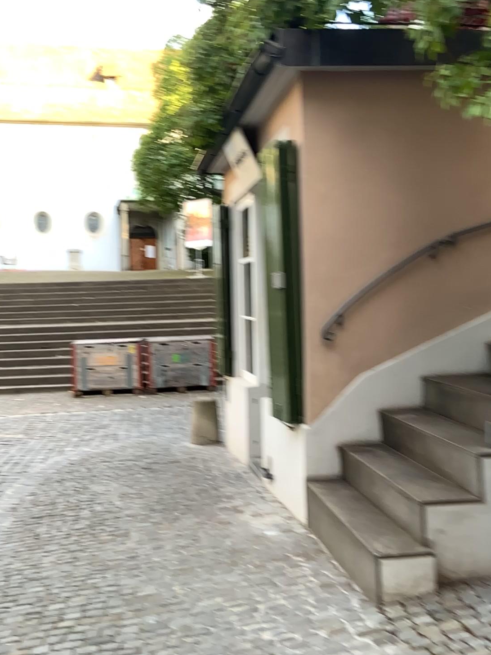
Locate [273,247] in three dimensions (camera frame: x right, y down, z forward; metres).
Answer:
(0.17, -0.49, 4.38)

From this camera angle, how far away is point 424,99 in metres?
4.28

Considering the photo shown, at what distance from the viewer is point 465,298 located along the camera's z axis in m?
4.38

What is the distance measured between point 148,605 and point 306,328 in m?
1.76

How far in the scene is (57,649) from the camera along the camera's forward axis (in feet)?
9.48

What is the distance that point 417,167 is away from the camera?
4.28 m

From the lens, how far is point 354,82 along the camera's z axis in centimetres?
418

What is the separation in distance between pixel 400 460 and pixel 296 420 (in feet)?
2.10

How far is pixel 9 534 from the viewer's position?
4.52 metres

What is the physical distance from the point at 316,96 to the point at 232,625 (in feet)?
9.48

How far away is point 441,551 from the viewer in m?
3.11

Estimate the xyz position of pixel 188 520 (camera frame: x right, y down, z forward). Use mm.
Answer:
(-355, 1206, 4503)

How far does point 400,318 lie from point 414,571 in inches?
67.3

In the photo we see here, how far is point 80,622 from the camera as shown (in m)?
3.12

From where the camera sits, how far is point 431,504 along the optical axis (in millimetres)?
3141

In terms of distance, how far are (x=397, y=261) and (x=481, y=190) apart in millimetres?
693

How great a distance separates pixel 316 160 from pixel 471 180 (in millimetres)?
971

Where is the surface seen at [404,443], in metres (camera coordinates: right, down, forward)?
(0.88, 0.64, 4.01)
